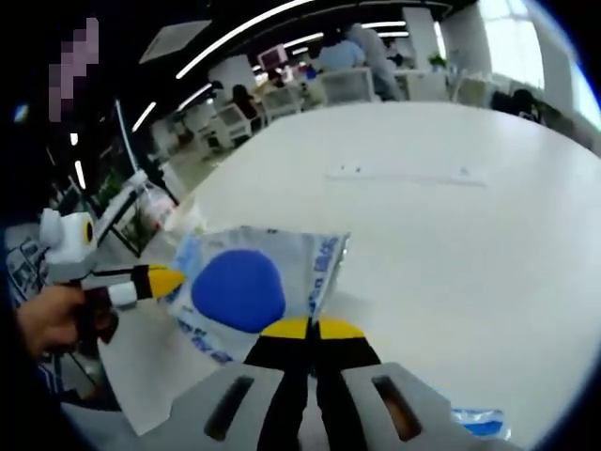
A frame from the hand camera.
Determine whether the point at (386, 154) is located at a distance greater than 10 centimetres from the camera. yes
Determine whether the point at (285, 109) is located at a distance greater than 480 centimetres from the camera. no
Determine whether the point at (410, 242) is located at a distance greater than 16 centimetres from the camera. yes
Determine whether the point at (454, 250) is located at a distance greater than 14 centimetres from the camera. yes
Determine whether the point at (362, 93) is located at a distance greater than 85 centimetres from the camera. yes
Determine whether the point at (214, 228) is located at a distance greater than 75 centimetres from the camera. no
